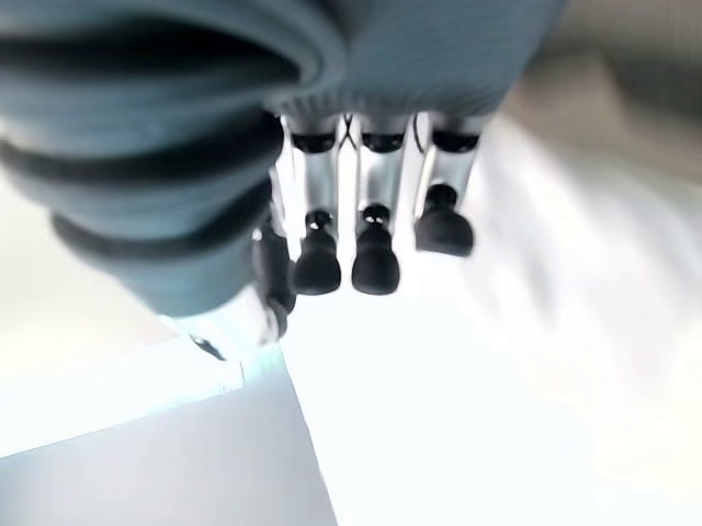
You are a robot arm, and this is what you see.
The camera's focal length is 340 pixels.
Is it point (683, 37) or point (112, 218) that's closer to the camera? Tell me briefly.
Between point (112, 218) and point (683, 37), the nearer to the camera turns out to be point (112, 218).
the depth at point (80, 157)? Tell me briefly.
The camera is separated from point (80, 157) by 6.1 cm.
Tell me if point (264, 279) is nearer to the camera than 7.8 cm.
Nope
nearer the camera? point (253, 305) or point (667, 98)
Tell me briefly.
Of point (253, 305) and point (667, 98), the camera is closer to point (253, 305).
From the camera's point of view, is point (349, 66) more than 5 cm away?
Yep
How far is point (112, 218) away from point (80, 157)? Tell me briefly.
The vector from point (112, 218) to point (80, 157) has a length of 1.3 cm.
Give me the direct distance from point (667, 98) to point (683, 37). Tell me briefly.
Point (683, 37) lies at a distance from point (667, 98) of about 3.1 cm.
